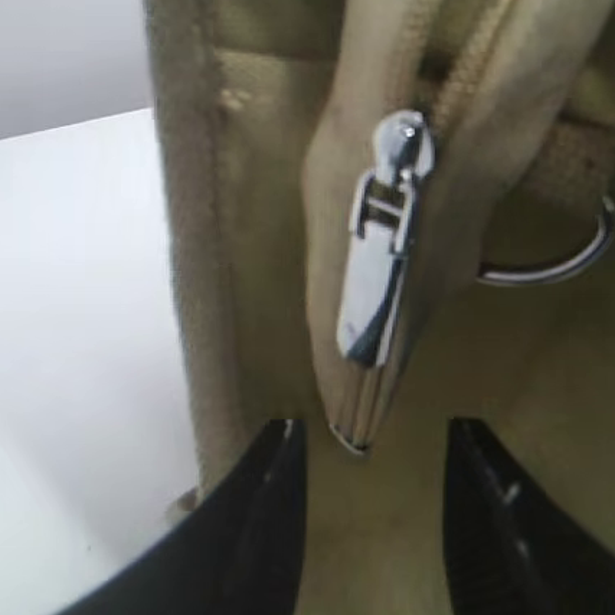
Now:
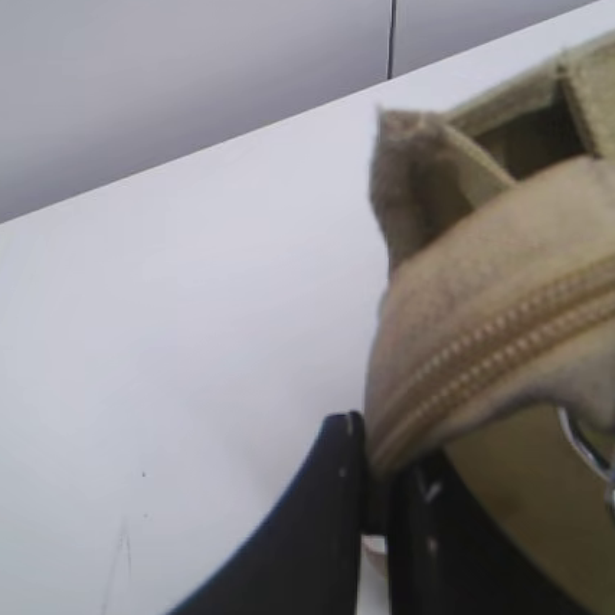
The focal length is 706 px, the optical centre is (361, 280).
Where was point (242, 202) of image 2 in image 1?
[63, 183]
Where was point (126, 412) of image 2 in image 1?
out of view
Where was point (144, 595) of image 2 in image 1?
out of view
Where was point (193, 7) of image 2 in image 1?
out of view
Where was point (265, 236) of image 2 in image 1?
[88, 215]
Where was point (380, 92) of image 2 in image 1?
hidden
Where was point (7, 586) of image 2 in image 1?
out of view
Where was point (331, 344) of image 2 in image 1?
[160, 318]
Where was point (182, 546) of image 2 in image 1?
out of view
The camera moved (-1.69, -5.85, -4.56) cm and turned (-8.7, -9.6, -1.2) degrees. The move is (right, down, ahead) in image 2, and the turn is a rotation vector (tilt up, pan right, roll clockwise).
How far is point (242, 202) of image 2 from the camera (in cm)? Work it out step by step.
In image 1: (63, 183)
Lens distortion: small
Without the rotation = (63, 183) rotated by (8.7, 9.6, 1.2) degrees = (190, 74)
Parallax in y = 74 - 202 = -128 px
Pixels from centre = 74 - 280 = -206 px
Depth = (focal length · move down - pixels from centre · move ahead) / parallax = (706 · (-5.85) - (-206) · (-4.56)) / (-128) = (-4130.1 - 939.36) / (-128) = -5069.46 / (-128) = 39.6 cm
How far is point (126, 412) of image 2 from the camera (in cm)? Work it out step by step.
In image 1: out of view, so can't triangulate
Estimated depth ≈ 29.7 cm
